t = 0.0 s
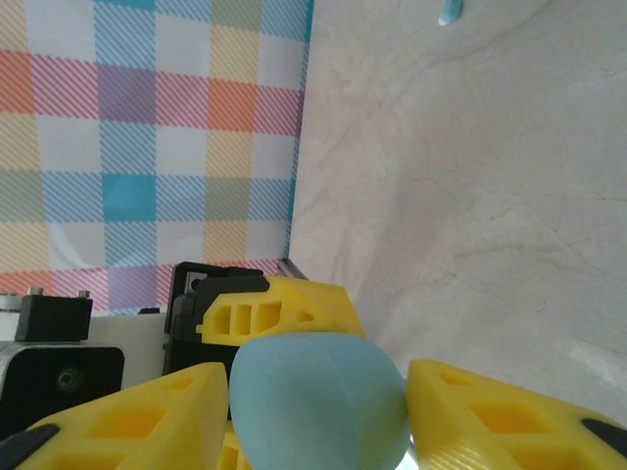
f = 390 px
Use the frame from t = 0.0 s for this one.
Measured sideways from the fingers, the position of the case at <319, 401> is 0.001 meters right.
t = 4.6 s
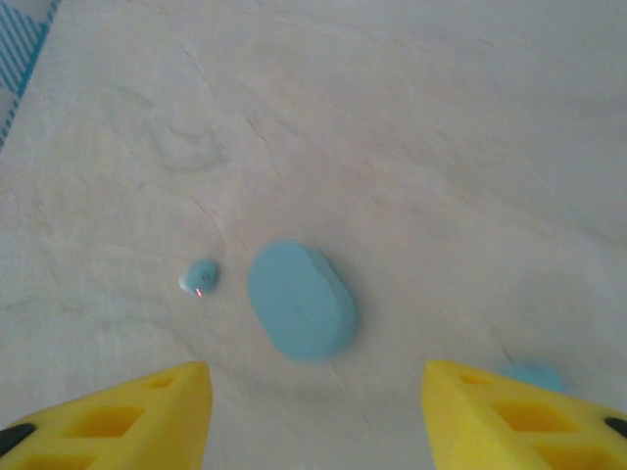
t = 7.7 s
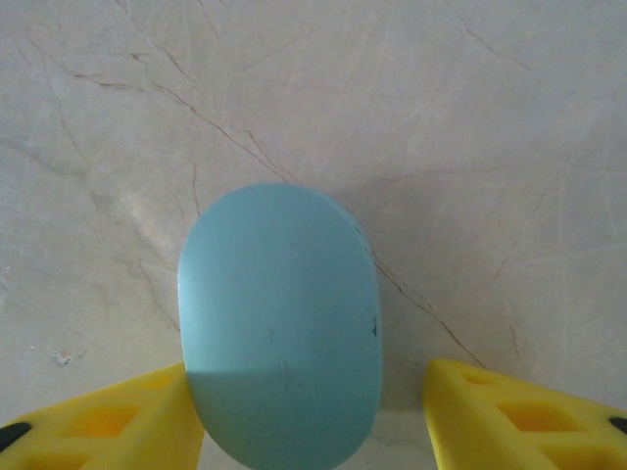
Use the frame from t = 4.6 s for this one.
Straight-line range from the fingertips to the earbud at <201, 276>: 0.147 meters.
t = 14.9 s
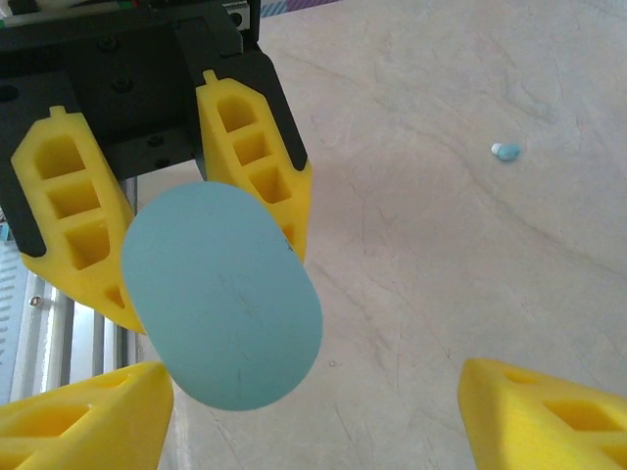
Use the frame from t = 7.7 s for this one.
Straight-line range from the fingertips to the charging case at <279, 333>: 0.027 meters.
